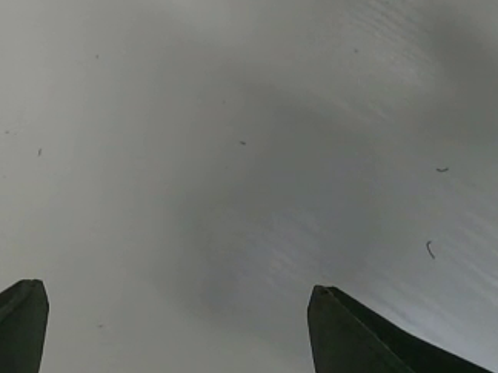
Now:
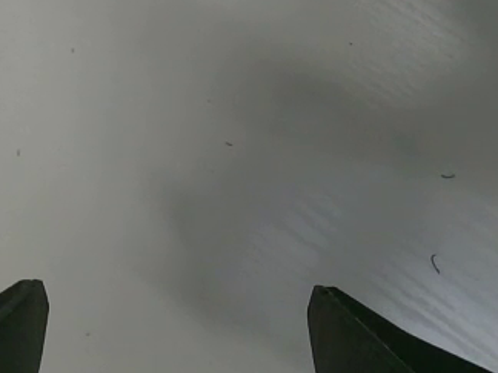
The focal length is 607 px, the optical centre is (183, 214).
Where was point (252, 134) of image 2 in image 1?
[263, 133]
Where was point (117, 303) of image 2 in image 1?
[129, 295]
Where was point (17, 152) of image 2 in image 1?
[37, 152]
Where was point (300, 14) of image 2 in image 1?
[309, 24]
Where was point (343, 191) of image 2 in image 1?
[346, 184]
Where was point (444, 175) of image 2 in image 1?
[438, 169]
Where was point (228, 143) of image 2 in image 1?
[240, 141]
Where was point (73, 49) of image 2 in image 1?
[96, 55]
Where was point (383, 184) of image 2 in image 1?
[382, 178]
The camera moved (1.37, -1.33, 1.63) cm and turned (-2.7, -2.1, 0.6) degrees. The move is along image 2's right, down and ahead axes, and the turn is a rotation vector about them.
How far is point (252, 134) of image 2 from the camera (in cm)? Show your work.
Match in image 1: (263, 133)
Lens distortion: small
Without the rotation = (263, 133) rotated by (2.7, 2.1, -0.6) degrees = (285, 102)
Shift in x = 285 - 252 = 33 px
Pixels from centre = 285 - 183 = 102 px
Depth = (focal length × move right - pixels from centre × move ahead) / shift = (607 × 1.37 - 102 × 1.63) / 33 = (831.59 - 166.26) / 33 = 665.33 / 33 = 20.2 cm
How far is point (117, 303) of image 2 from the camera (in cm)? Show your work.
Match in image 1: (129, 295)
Lens distortion: small
Without the rotation = (129, 295) rotated by (2.7, 2.1, -0.6) degrees = (152, 266)
Shift in y = 266 - 303 = -37 px
Pixels from centre = 266 - 214 = 52 px
Depth = (focal length × move down - pixels from centre × move ahead) / shift = (607 × (-1.33) - 52 × 1.63) / (-37) = (-807.31 - 84.76) / (-37) = -892.07 / (-37) = 24.1 cm
